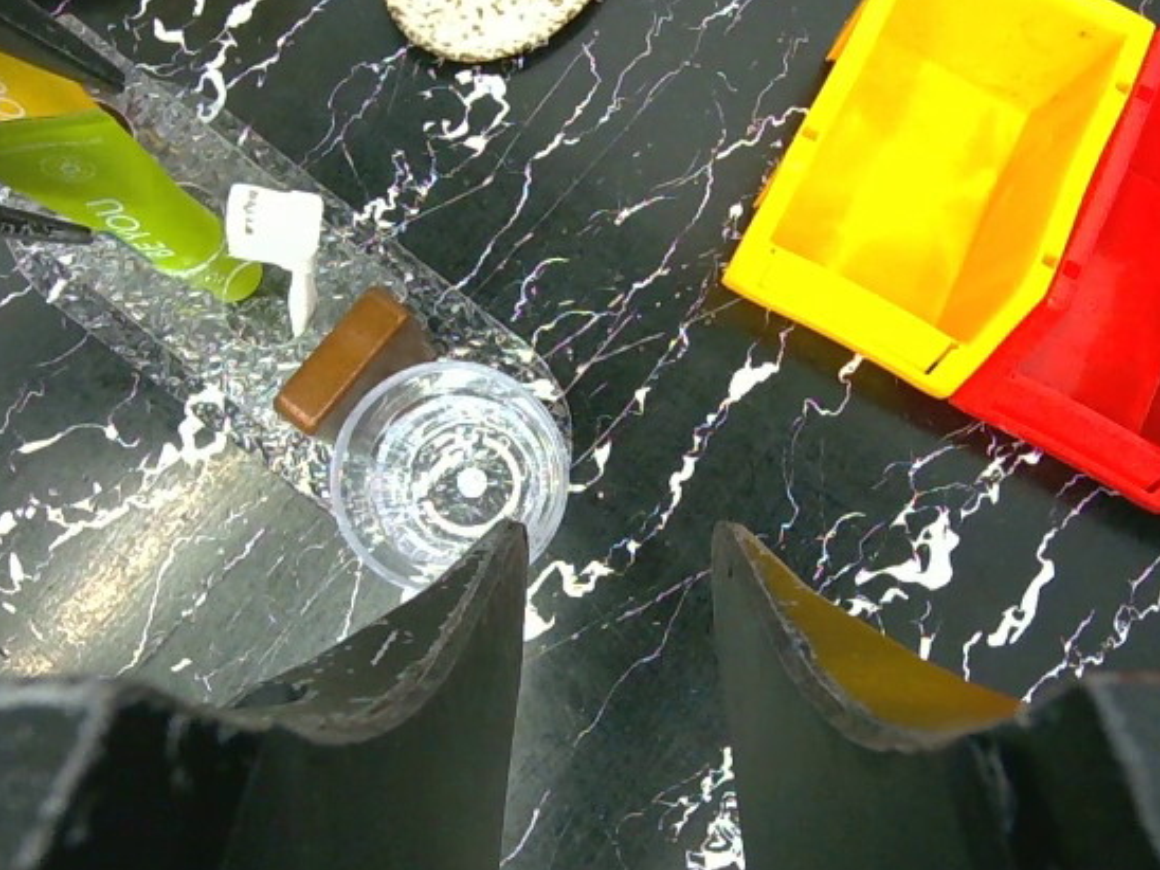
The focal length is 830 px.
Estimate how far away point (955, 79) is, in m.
0.43
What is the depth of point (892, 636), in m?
0.40
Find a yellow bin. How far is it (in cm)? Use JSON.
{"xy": [913, 219], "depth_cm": 42.2}
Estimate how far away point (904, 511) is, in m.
0.41
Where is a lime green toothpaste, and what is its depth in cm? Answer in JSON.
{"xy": [77, 164], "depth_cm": 24.0}
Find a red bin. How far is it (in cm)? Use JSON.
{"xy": [1154, 371], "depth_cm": 42.6}
